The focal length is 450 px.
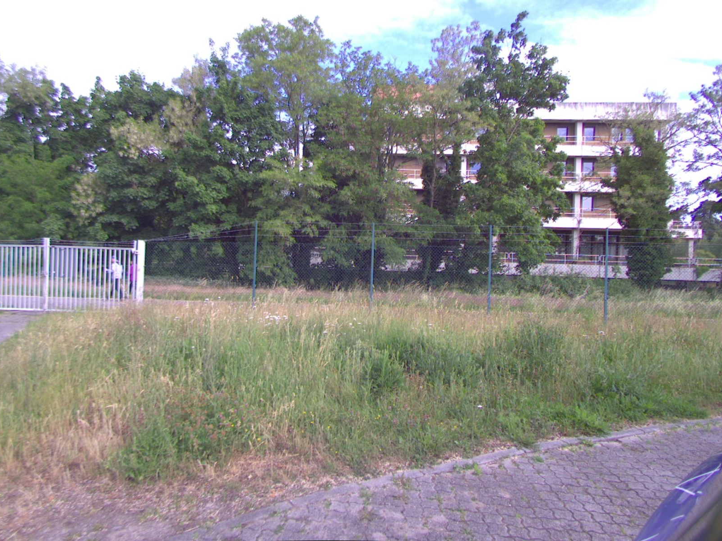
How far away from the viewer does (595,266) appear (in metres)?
37.4

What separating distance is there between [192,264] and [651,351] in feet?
72.9

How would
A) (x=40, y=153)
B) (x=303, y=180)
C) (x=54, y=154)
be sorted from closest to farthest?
(x=303, y=180) → (x=40, y=153) → (x=54, y=154)

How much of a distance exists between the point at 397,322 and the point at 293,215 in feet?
47.4

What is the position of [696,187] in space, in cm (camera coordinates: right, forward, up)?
(1652, 2330, 397)

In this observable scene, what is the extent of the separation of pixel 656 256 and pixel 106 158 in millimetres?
29170

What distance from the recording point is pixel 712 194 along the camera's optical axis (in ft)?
87.8

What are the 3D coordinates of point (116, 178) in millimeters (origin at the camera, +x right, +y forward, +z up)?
(-11995, 21130, 4353)

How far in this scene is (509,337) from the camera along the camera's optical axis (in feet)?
21.6

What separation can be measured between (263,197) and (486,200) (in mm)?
11624

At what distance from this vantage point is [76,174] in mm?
22153

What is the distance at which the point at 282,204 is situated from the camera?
24701 mm

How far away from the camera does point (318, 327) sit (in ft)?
21.4

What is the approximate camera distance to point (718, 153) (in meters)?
27.8

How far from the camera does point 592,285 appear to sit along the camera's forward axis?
23233 millimetres

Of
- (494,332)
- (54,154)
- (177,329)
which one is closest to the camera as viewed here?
(177,329)

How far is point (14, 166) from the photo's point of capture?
847 inches

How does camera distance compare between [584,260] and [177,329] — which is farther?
[584,260]

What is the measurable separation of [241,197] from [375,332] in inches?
730

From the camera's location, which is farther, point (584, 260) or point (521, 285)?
point (584, 260)

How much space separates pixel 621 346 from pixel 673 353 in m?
0.82

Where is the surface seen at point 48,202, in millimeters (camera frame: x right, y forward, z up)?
(-17128, 23374, 3590)

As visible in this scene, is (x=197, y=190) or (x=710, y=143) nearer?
(x=197, y=190)
